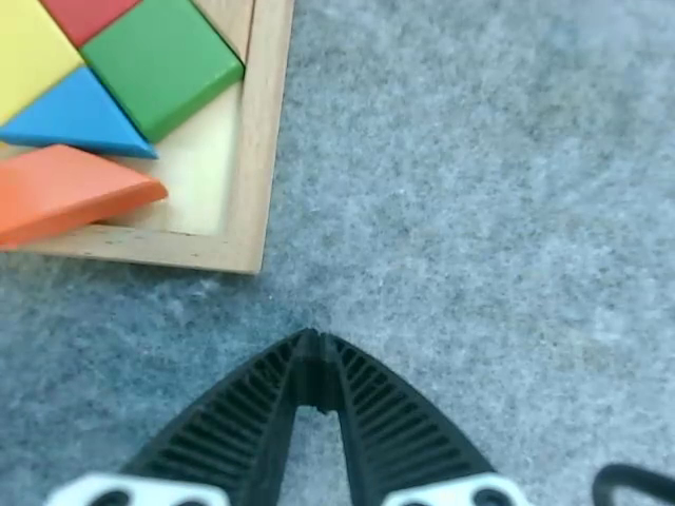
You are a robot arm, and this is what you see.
How far does the camera sit from the green square at pixel (159, 58)?
[1] 0.26 metres [2] 0.07 metres [3] 0.49 metres [4] 0.14 metres
[4] 0.14 metres
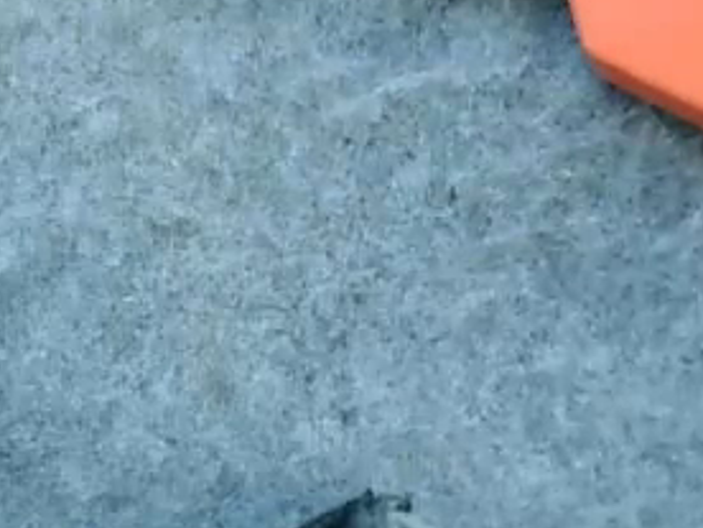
How far does the camera sit from the spot at (171, 248)?
[1] 0.22 metres [2] 0.15 metres
[2] 0.15 metres
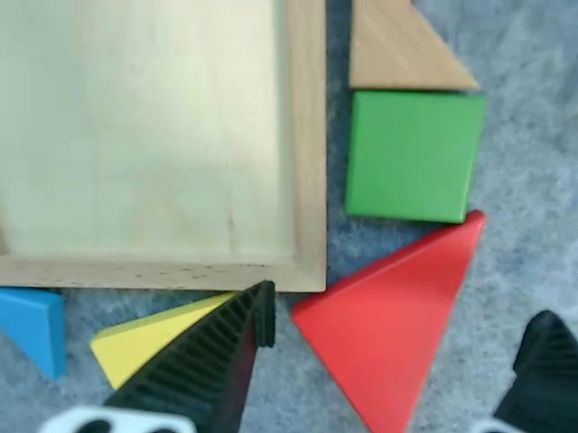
How far does the camera sit from the red triangle at pixel (388, 316)?
[1] 0.13 metres [2] 0.07 metres
[1] 0.13 metres
